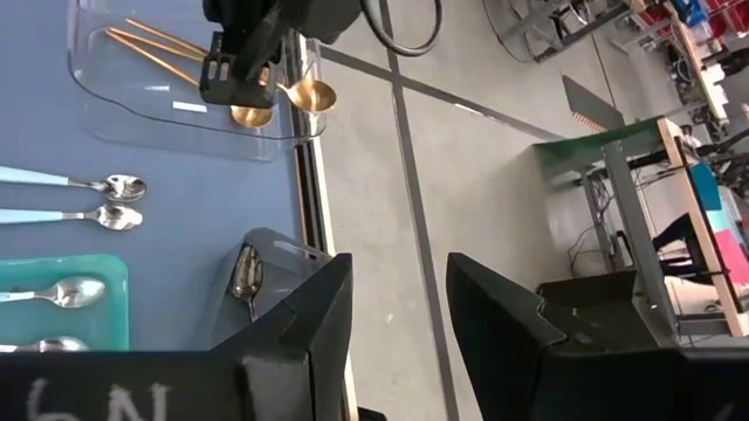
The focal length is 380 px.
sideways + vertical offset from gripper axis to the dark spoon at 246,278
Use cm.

Left 15 cm and down 17 cm

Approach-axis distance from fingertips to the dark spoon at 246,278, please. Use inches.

About 11 in

